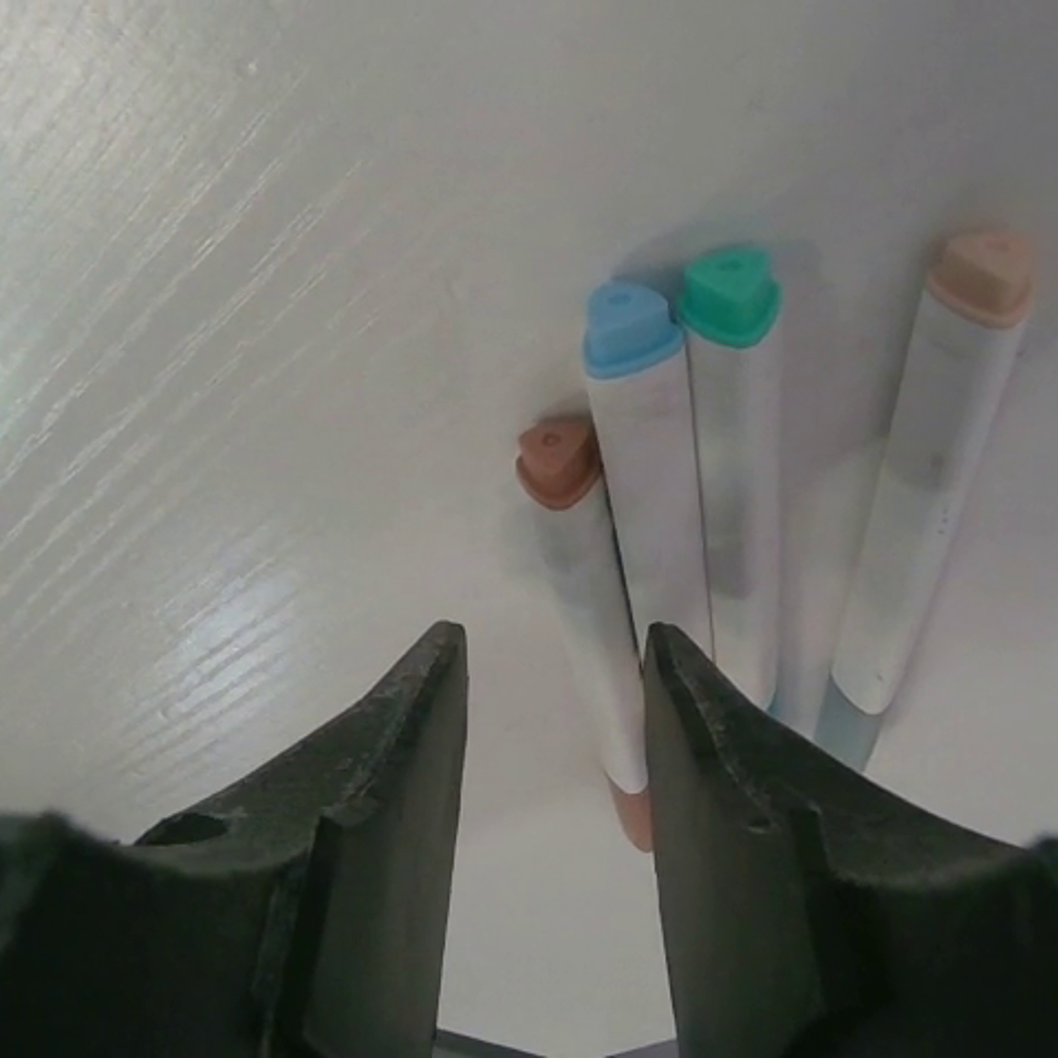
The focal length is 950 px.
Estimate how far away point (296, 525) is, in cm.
15.0
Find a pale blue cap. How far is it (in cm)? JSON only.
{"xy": [631, 340], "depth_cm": 11.6}
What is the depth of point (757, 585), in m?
0.153
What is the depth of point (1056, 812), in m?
0.232
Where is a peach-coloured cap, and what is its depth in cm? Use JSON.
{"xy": [981, 270], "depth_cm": 11.1}
